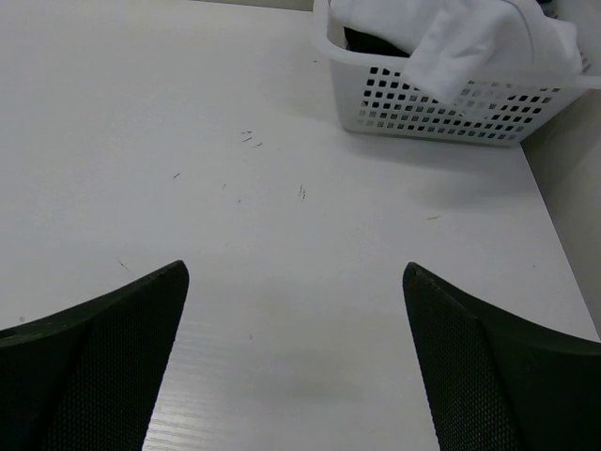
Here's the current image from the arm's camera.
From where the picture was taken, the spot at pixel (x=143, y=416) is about 4.3 inches away.
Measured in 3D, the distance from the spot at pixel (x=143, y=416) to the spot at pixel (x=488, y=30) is 10.5 inches.
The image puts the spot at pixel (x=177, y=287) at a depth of 5.5 inches.
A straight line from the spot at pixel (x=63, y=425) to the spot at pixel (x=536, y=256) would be 13.3 inches long.
